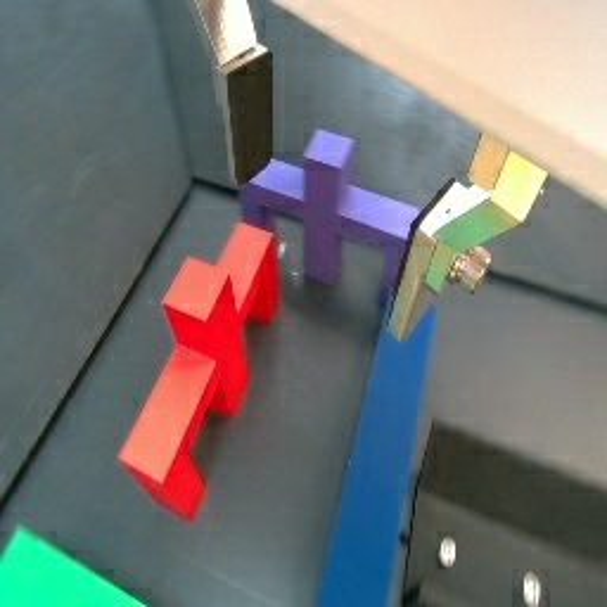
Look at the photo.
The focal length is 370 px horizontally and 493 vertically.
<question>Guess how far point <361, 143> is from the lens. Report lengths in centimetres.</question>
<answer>36.6 cm.</answer>
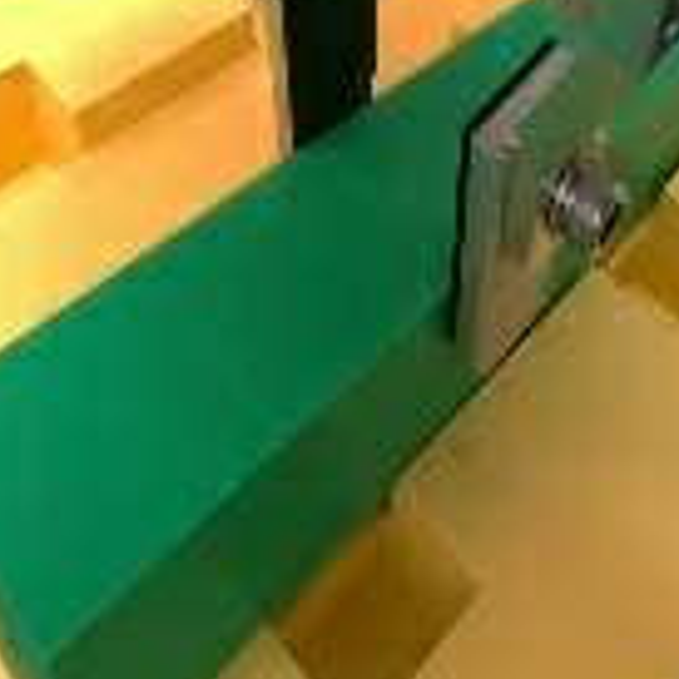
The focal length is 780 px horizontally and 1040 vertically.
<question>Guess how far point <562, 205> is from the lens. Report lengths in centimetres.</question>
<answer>11.2 cm.</answer>
